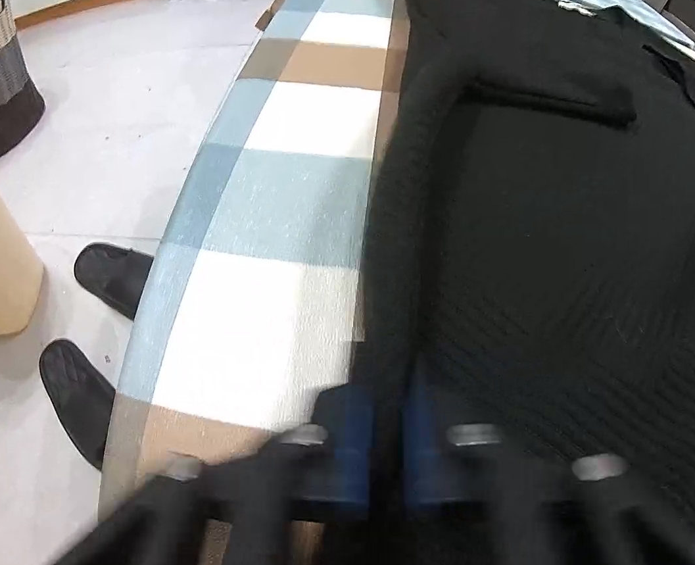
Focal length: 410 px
Let me know the depth of the spot at pixel (x=131, y=133).
Answer:
The distance between the camera and the spot at pixel (x=131, y=133) comes out to 41.8 inches.
How much distance separates the camera from the spot at pixel (x=275, y=246)?
Answer:
Looking through the camera, the spot at pixel (x=275, y=246) is about 6.8 inches away.
In terms of depth, which comes first from the camera: the spot at pixel (x=66, y=422) or the spot at pixel (x=603, y=223)?
Answer:
Checking the spot at pixel (x=66, y=422) against the spot at pixel (x=603, y=223), the one with less depth is the spot at pixel (x=603, y=223).
